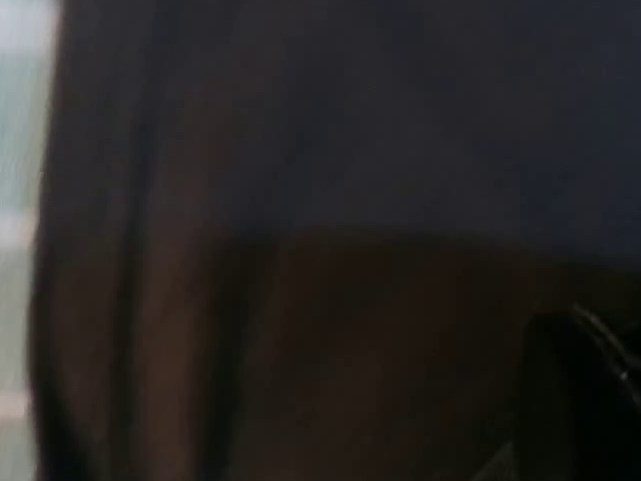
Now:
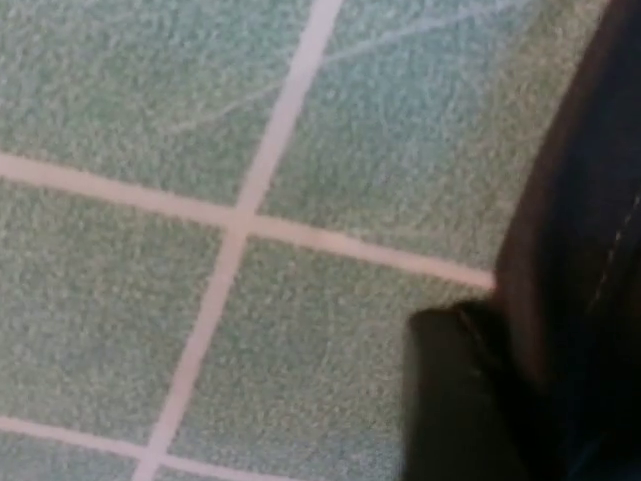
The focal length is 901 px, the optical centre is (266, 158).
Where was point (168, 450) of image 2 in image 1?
out of view
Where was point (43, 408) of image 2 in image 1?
out of view
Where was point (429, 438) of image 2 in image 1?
on the gripper
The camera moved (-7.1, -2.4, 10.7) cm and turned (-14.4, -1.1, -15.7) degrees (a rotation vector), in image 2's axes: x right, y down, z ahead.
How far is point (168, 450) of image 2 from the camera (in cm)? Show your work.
In image 1: out of view, so can't triangulate
Depth ≈ 12.7 cm
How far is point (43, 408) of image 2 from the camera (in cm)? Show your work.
In image 1: out of view, so can't triangulate
Depth ≈ 12.0 cm
